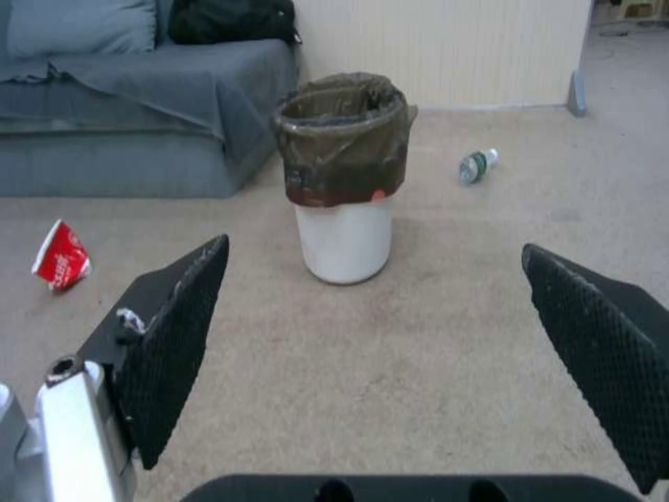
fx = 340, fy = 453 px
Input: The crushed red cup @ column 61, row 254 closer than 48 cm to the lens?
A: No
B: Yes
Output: A
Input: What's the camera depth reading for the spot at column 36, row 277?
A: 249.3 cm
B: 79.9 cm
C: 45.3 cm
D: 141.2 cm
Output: B
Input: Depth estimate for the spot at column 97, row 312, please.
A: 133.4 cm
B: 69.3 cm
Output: B
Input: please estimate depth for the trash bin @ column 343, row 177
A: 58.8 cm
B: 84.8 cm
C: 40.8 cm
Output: A
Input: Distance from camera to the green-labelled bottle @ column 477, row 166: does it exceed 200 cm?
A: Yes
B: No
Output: B
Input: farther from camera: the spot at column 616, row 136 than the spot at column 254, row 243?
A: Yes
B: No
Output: A
